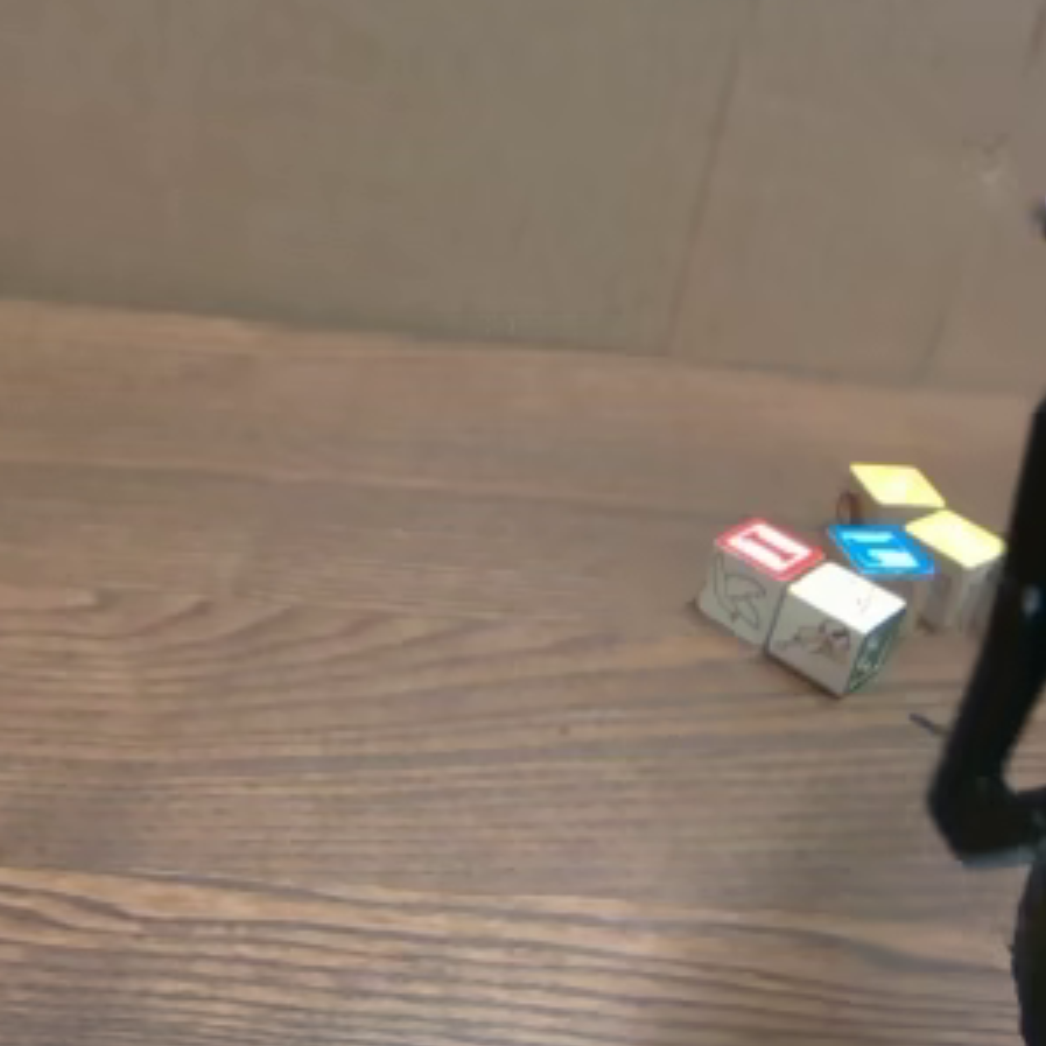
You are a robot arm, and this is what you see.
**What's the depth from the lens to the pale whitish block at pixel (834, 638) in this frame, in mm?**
380

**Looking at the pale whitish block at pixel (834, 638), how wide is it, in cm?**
3.9

